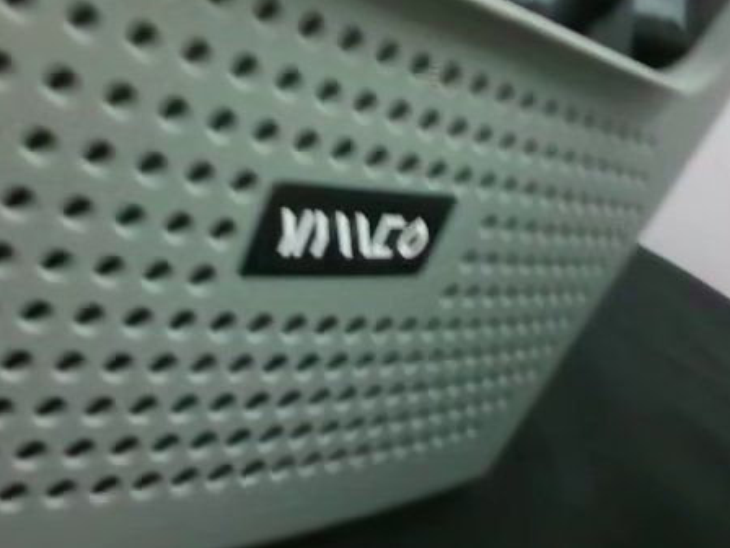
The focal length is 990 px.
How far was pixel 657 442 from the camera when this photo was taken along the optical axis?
469 mm

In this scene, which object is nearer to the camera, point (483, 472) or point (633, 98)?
point (633, 98)

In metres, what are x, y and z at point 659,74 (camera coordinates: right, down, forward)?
(0.069, -0.047, 0.237)

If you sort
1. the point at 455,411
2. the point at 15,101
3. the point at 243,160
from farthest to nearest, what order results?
the point at 455,411 > the point at 243,160 > the point at 15,101

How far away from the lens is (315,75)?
6.89 inches

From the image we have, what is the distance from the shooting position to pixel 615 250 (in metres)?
0.303

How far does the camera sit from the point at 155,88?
15.5 cm

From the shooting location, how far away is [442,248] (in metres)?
0.233

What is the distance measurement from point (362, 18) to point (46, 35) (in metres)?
0.058

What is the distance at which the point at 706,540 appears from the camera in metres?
0.405

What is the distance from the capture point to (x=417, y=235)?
224mm

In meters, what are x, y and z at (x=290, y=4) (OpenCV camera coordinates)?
(-0.012, -0.045, 0.162)

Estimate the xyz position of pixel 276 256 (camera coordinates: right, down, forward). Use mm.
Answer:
(-18, -3, 196)

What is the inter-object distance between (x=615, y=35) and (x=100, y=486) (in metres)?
0.155

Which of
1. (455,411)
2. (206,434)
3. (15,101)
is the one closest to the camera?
(15,101)

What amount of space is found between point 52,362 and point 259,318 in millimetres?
45

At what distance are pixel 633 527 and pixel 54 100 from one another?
304 millimetres

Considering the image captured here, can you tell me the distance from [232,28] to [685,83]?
14.1cm

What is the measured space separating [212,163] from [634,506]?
0.286 meters

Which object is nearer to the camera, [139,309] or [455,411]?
[139,309]

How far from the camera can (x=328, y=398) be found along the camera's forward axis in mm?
238

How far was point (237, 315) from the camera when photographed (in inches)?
7.82

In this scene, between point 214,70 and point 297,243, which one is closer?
point 214,70
